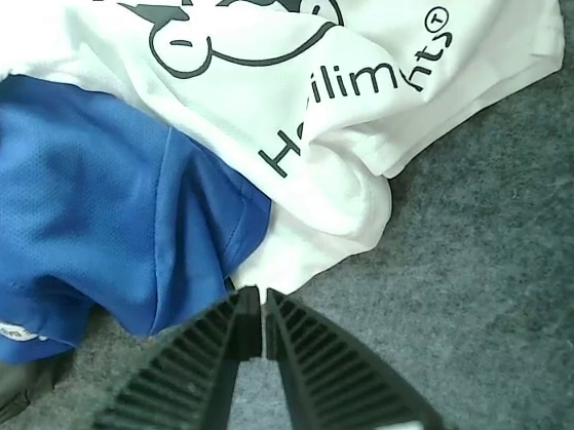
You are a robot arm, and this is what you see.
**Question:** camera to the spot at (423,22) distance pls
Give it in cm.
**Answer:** Around 22.1 cm

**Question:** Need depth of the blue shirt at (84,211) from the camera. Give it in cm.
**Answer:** Around 19.5 cm

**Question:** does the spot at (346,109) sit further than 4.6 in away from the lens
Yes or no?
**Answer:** Yes

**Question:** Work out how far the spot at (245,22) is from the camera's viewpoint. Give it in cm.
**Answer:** Around 21.0 cm

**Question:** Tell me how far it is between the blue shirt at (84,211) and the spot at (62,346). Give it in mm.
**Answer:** Around 66 mm

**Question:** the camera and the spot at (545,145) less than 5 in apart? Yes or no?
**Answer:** No

